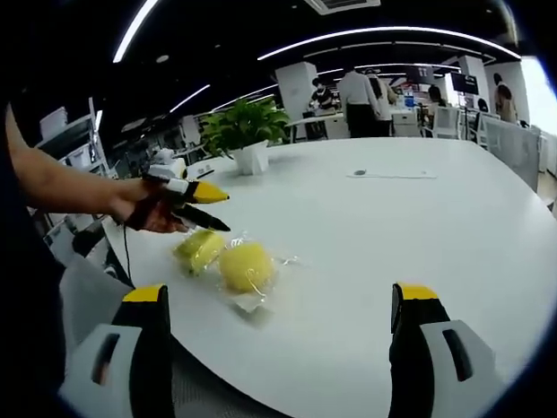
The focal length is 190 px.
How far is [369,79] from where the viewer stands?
71.23 inches

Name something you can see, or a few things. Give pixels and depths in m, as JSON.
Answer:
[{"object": "round silicone block", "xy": [245, 266], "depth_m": 0.262}, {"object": "potted plant", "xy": [244, 130], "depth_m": 0.670}, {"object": "bench", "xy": [422, 226], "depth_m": 0.276}, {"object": "flat square silicone block", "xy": [198, 248], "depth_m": 0.333}]

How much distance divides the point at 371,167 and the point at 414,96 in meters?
2.987

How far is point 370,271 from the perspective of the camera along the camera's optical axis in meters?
0.240

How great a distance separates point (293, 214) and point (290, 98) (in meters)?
5.686

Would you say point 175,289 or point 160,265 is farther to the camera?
point 160,265

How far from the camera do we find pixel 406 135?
7.519 feet

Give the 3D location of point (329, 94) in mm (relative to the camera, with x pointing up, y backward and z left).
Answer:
(2645, -3686, -1182)

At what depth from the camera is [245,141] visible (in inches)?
28.26

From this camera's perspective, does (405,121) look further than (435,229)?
Yes

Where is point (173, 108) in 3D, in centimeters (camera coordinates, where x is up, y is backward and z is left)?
(328.6, -485.2, 345.7)

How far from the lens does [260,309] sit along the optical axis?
0.778 ft

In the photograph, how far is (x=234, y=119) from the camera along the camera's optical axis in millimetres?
664

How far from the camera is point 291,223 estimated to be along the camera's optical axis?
0.406 m

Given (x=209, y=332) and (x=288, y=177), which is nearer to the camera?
(x=209, y=332)

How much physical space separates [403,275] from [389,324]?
0.079 metres

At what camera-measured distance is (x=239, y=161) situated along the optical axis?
78.1 cm

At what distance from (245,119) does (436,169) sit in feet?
2.333
